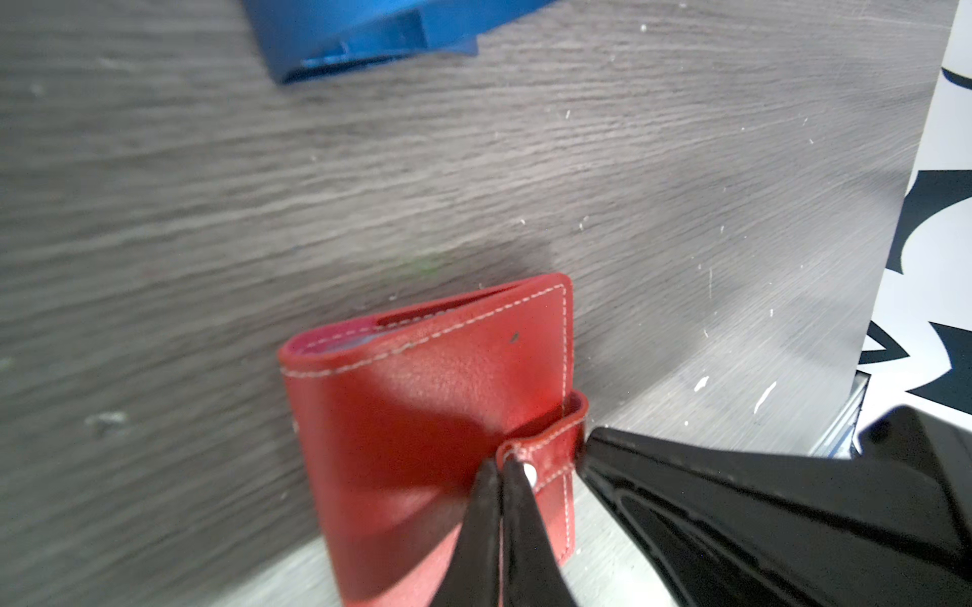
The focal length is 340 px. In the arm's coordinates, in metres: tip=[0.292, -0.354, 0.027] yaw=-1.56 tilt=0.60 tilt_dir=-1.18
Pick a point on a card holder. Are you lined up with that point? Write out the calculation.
Card holder: pixel (427, 388)
Going straight down, the gripper lands at: (466, 456)
Error right in the image ~ -0.019 m
Error up in the image ~ 0.036 m
Image right, in the arm's axes = (cos(yaw), sin(yaw)) = (cos(-1.56), sin(-1.56)) = (0.011, -1.000)
Image up, in the arm's axes = (-sin(yaw), cos(yaw)) = (1.000, 0.011)
Move = error right * image right + error up * image up = -0.019 * (0.011, -1.000) + 0.036 * (1.000, 0.011) = (0.036, 0.019) m
New position = tip + move = (0.292, -0.354) + (0.036, 0.019) = (0.328, -0.335) m
Length of the move = sqrt(0.036**2 + 0.019**2) = 0.041 m
Lined up (within 0.02 m)? 0.041 >= 0.02, so no
